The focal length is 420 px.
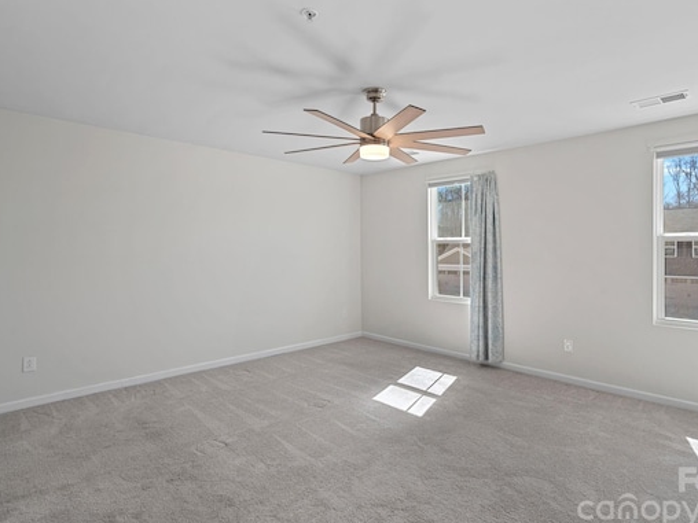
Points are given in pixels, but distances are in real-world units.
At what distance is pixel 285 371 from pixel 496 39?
3.85m

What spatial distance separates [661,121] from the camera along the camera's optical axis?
11.5ft

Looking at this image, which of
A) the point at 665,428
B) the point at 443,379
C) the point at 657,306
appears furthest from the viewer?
the point at 443,379

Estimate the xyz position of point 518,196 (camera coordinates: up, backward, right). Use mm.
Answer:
(725, -4556, 1914)

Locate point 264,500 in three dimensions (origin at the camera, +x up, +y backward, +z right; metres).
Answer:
(-1.33, -2.40, -0.46)

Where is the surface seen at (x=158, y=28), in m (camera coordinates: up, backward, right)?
(1.23, -2.28, -1.00)

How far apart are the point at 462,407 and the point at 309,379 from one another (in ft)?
5.38

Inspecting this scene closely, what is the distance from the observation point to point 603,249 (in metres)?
3.91

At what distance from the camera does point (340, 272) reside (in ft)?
20.5

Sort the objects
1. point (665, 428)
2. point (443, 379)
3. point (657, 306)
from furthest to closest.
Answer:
point (443, 379) > point (657, 306) > point (665, 428)

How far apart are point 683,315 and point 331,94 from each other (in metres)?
3.57

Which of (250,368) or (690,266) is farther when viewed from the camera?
(250,368)

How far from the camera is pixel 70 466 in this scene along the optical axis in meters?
2.84

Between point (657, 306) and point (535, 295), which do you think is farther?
point (535, 295)

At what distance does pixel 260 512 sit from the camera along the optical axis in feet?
7.52

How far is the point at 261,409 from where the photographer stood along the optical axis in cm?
370

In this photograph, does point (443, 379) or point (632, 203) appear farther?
point (443, 379)

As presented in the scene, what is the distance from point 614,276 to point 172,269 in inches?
178

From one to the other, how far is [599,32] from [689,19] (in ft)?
1.32

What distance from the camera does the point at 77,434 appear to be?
330 cm

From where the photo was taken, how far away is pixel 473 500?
7.53 ft

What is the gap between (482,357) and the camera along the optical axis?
15.6ft

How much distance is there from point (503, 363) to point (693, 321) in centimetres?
188
